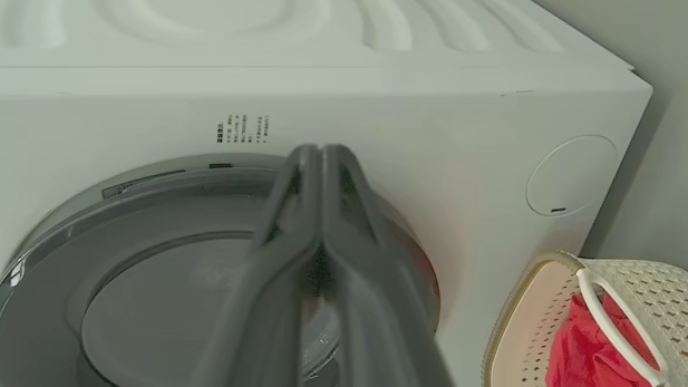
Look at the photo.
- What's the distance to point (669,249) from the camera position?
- Approx. 60.2 centimeters.
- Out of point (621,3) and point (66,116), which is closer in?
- Point (66,116).
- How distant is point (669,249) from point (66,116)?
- Approx. 60.4 centimeters.
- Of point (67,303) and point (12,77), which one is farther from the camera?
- Point (67,303).
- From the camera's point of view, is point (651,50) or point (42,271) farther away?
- Point (651,50).
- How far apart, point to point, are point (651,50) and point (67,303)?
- Approx. 66.7 centimeters.
